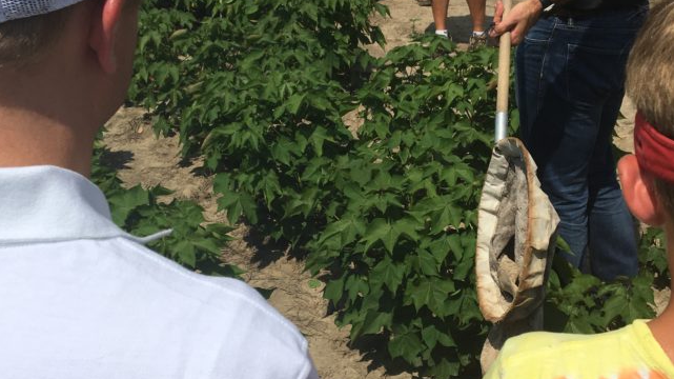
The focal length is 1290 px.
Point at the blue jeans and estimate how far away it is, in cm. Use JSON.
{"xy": [580, 131], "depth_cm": 368.0}
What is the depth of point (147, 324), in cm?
177.7
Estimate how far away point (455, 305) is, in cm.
374.7
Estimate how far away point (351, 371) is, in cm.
406.5
